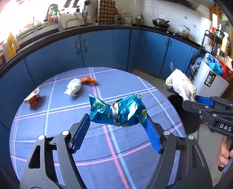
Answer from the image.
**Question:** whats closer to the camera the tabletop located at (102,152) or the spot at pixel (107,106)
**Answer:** the spot at pixel (107,106)

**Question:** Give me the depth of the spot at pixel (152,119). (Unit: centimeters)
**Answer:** 21.5 centimetres

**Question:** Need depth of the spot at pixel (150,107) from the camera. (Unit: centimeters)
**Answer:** 24.2 centimetres

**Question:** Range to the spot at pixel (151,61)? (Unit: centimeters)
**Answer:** 135.1 centimetres

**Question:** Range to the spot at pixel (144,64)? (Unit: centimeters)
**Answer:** 145.4 centimetres

